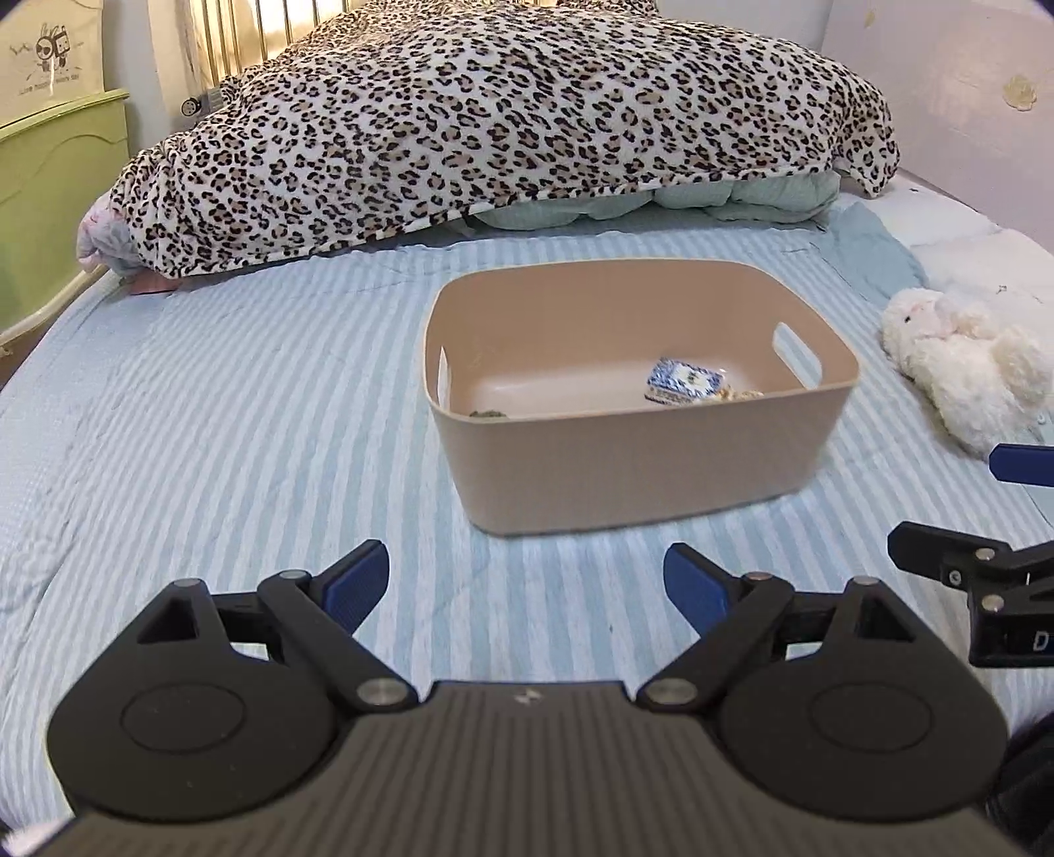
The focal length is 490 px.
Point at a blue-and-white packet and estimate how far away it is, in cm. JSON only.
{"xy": [686, 382], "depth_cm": 42.8}
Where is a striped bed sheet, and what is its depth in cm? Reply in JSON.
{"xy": [231, 429], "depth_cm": 41.7}
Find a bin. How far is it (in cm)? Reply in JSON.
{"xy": [643, 462], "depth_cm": 28.4}
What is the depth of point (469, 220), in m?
0.77
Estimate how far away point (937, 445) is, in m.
0.36
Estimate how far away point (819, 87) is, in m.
0.56
